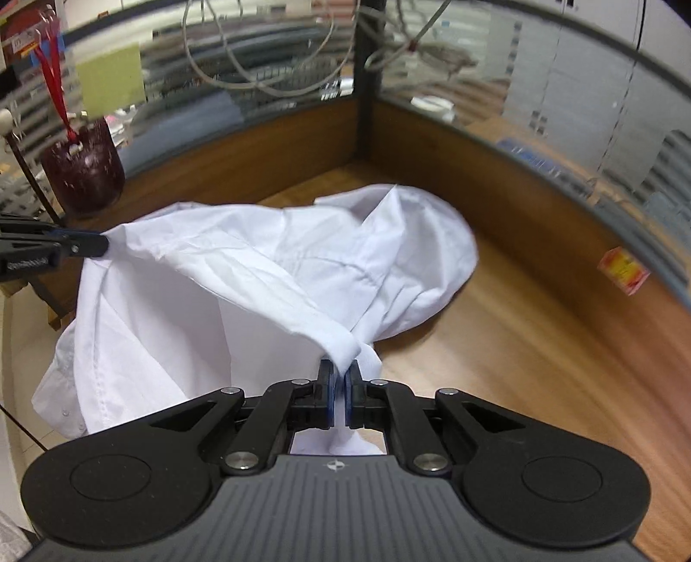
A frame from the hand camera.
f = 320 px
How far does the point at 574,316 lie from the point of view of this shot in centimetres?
Roughly 33 cm from the viewpoint.
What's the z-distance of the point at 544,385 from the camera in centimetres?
Around 29 cm.
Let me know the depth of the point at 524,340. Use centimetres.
32 cm, roughly.
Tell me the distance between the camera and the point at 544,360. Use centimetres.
That's 30 cm.
